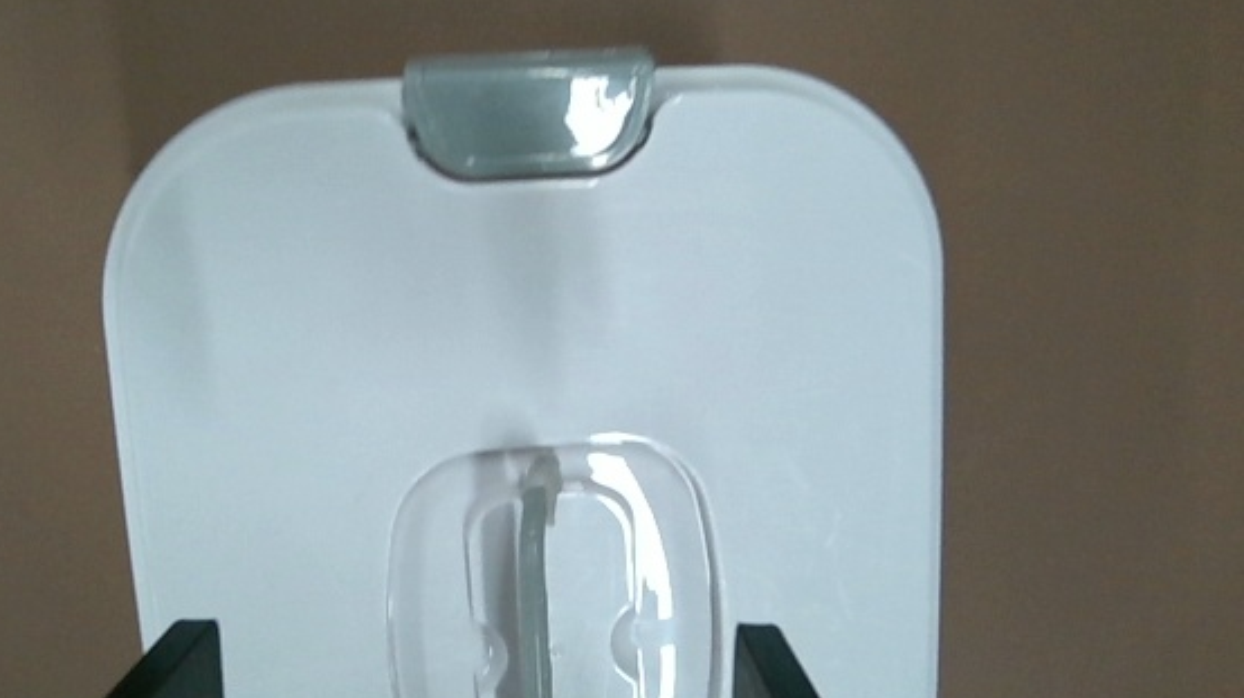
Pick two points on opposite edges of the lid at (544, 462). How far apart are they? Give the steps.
Physical size ≈ 23.3 cm
Edges: (122, 462), (937, 462)
Size in pixels = 937 − 122 = 815 px
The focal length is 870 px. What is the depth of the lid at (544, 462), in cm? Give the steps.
Depth = focal length × physical size ÷ size in pixels = 870 × 23.3 ÷ 815 = 24.9 cm
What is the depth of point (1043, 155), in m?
0.400
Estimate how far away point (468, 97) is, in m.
0.223
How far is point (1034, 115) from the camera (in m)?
0.397
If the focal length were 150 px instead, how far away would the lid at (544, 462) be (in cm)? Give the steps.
Depth = focal length × physical size ÷ size in pixels = 150 × 23.3 ÷ 815 = 4.3 cm
